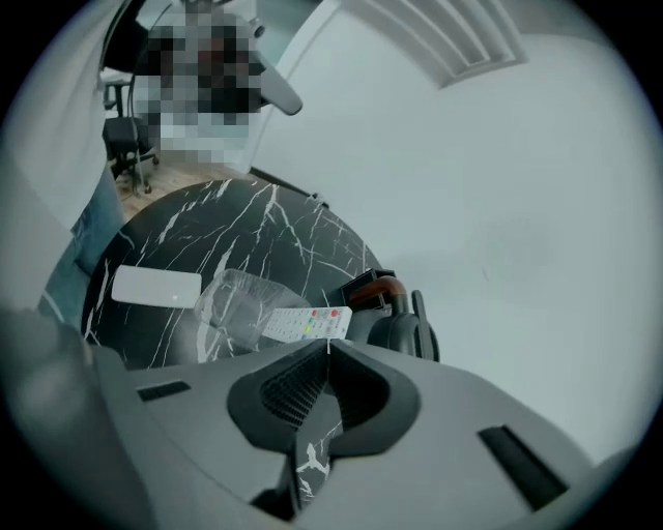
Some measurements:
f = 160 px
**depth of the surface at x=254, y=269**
Looks like 305 millimetres.

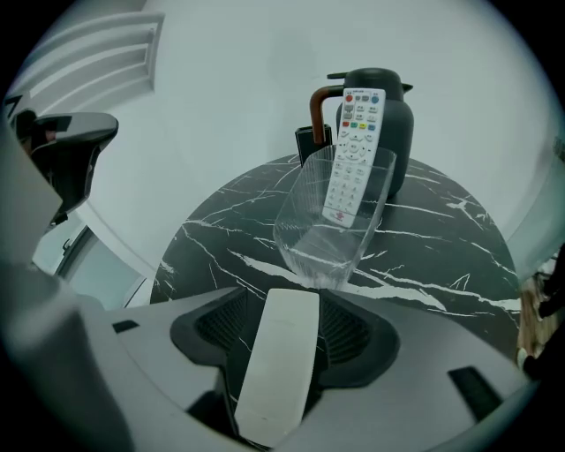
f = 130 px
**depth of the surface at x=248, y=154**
Looks like 630 millimetres.

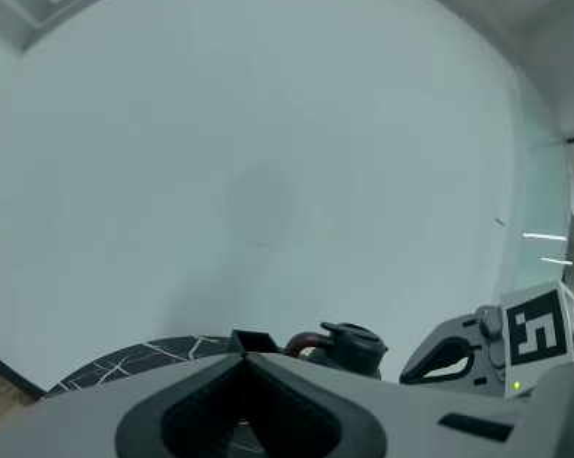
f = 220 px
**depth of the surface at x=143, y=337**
Looks like 566 millimetres.

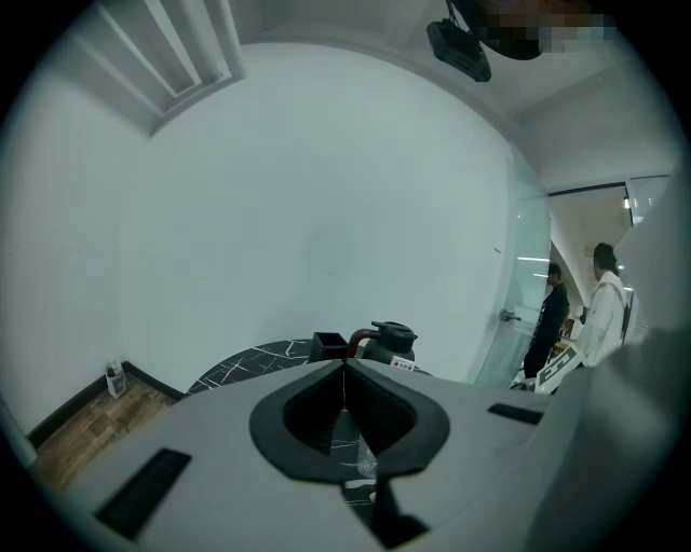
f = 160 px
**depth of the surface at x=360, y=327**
Looks like 732 millimetres.

